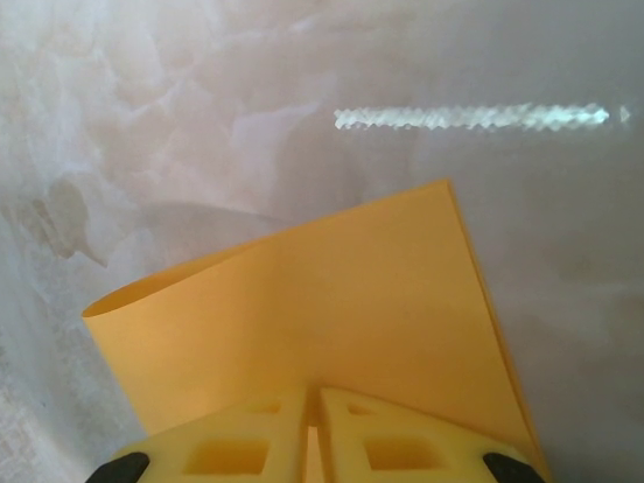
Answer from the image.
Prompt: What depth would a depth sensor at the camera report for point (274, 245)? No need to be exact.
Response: 8 centimetres

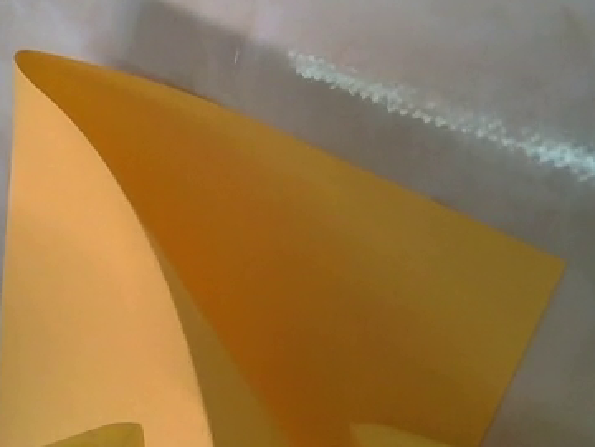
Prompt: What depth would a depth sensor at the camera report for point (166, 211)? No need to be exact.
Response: 11 centimetres

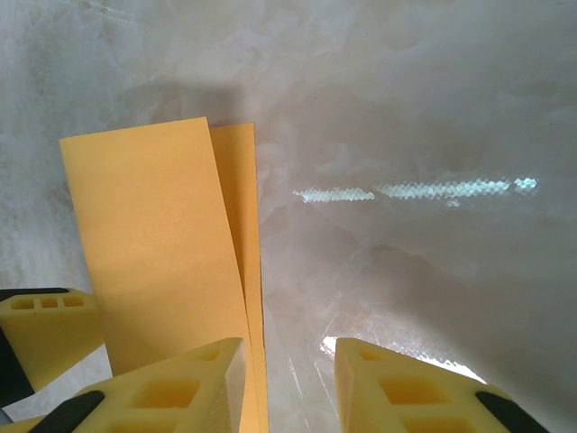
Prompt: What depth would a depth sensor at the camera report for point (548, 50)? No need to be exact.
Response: 8 centimetres

